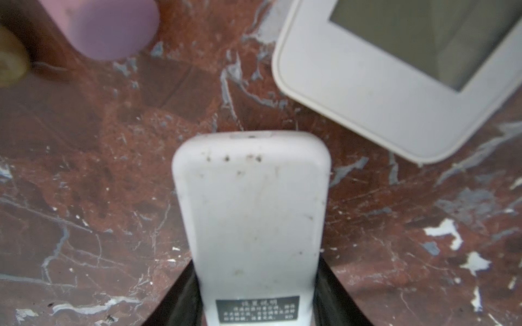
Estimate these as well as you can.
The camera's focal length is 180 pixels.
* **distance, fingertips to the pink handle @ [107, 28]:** 10.4 centimeters.
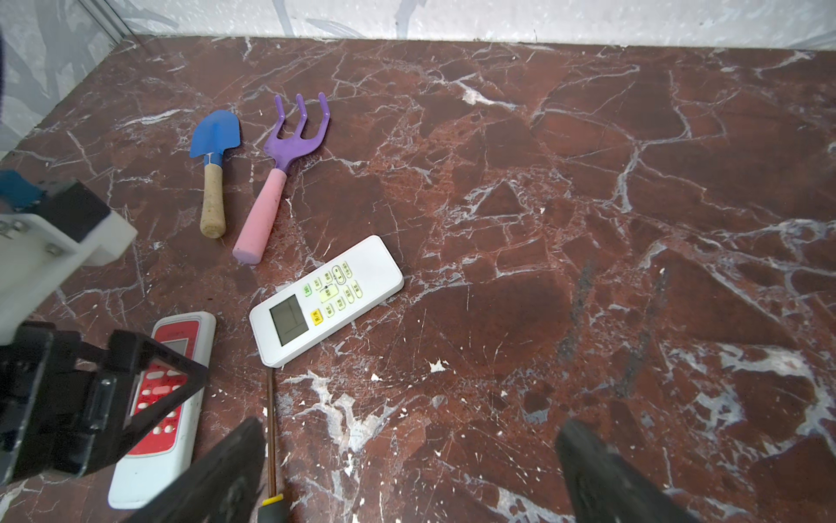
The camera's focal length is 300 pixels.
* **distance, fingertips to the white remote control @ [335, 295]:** 17.0 centimeters.
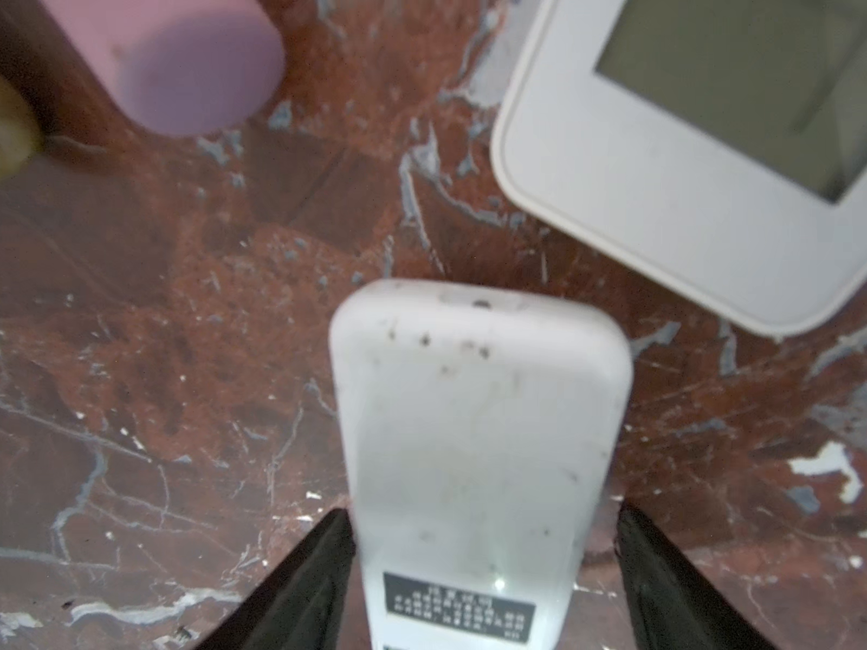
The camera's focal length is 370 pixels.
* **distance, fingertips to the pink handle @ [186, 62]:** 10.4 centimeters.
